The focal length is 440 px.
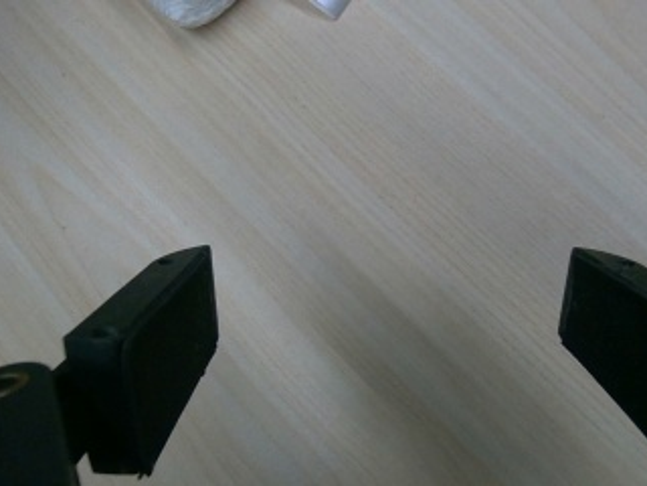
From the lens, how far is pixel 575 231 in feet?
0.43

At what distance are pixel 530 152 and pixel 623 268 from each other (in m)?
0.07

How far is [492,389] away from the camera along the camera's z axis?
0.433 ft

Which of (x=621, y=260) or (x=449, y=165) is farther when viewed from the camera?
(x=449, y=165)

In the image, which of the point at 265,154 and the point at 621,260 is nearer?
the point at 621,260

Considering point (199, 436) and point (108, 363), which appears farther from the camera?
point (199, 436)

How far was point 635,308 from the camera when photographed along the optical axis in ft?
0.24

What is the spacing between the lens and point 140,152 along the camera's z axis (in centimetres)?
15.9

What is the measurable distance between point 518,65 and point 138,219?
13.9 centimetres

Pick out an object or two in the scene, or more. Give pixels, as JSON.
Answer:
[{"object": "small metal tag", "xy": [326, 7]}, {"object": "cloth", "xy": [191, 9]}]

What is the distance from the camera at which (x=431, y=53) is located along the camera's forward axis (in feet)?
0.48

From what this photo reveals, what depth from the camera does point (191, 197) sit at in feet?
0.51

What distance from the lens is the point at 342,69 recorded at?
0.15m

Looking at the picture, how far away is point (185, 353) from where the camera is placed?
0.08 metres

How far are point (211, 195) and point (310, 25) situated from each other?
69 millimetres

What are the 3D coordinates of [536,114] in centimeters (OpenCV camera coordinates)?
(6.9, -4.2, 13.8)

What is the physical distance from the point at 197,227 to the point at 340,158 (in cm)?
5.4

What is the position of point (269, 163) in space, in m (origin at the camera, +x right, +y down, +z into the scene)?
(-0.018, -0.027, 0.151)
